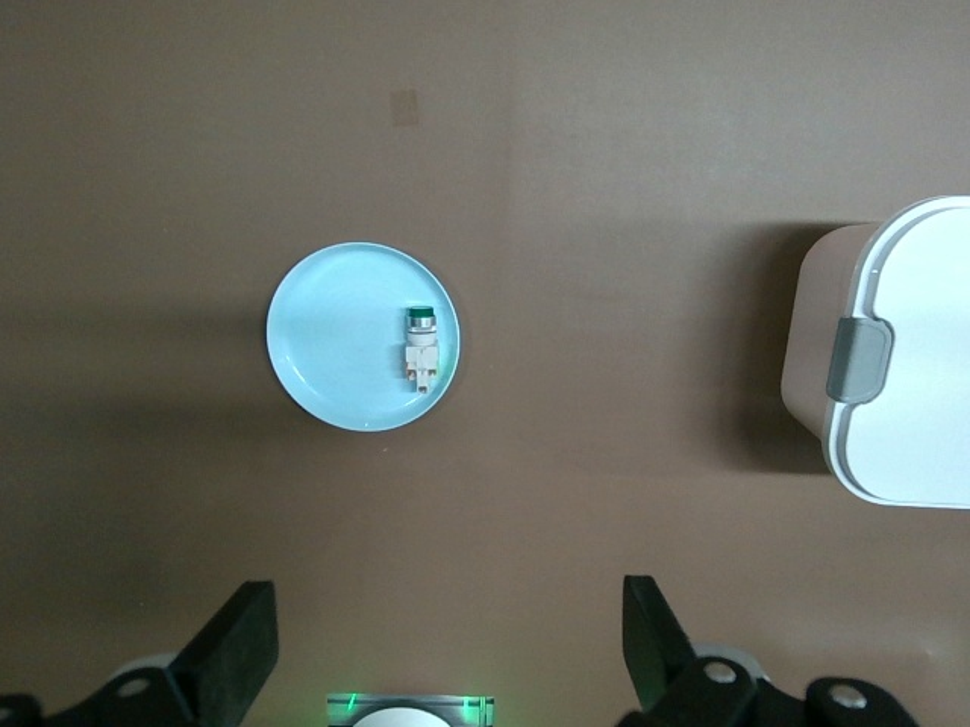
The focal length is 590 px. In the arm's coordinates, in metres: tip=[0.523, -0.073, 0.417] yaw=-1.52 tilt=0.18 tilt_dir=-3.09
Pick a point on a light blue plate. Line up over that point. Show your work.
Light blue plate: at (338, 309)
Where the gripper would land: (478, 317)
Gap right in the picture ≈ -0.137 m
Gap up in the picture ≈ 0.011 m
Picture right, in the arm's axes = (cos(yaw), sin(yaw)) = (cos(-1.52), sin(-1.52)) = (0.051, -0.999)
Picture up, in the arm's axes = (-sin(yaw), cos(yaw)) = (0.999, 0.051)
Move = gap right · picture right + gap up · picture up = -0.137 · (0.051, -0.999) + 0.011 · (0.999, 0.051) = (0.004, 0.137) m
Goal = tip + move = (0.523, -0.073) + (0.004, 0.137) = (0.527, 0.064) m
Distance to move = √(0.004² + 0.137²) = 0.137 m
Lined up before the move (within 0.02 m)? 0.137 ≥ 0.02, so no
